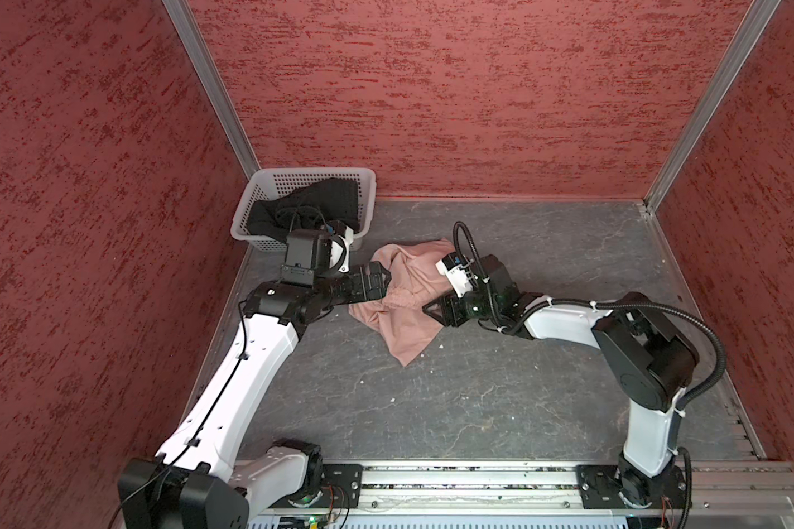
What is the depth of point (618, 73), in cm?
95.0
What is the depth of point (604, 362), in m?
0.92
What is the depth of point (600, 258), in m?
1.11
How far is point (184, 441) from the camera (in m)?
0.41
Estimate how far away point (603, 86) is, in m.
0.98
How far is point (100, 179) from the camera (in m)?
0.66
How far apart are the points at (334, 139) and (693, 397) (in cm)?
97.3
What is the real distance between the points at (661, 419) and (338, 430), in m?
0.59
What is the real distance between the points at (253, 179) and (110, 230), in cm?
48.7
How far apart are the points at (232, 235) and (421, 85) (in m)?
0.60
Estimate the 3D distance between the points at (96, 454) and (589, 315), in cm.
81.7
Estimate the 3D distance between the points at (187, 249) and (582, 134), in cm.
100.5
